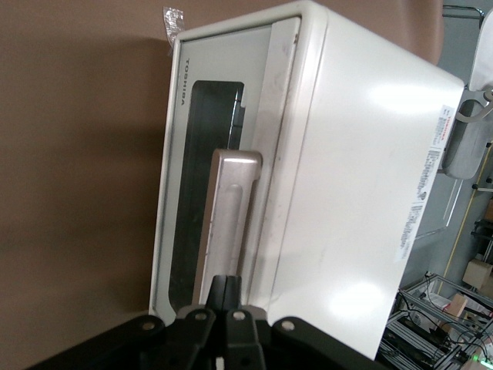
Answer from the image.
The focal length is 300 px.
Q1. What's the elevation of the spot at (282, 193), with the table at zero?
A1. Approximately 21.0 cm.

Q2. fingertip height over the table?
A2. Approximately 21.7 cm.

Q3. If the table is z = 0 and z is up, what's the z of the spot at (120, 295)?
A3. Approximately 0.0 cm.

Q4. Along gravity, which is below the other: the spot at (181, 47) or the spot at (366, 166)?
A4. The spot at (181, 47).

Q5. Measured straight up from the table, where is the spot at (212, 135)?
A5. Approximately 12.3 cm.

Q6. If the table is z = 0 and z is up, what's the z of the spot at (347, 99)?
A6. Approximately 21.1 cm.

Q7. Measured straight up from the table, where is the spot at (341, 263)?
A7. Approximately 21.0 cm.

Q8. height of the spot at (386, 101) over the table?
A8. Approximately 21.1 cm.

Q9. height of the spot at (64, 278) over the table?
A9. Approximately 0.0 cm.

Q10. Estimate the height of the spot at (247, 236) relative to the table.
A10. Approximately 19.5 cm.

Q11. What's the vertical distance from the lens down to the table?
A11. Approximately 32.6 cm.

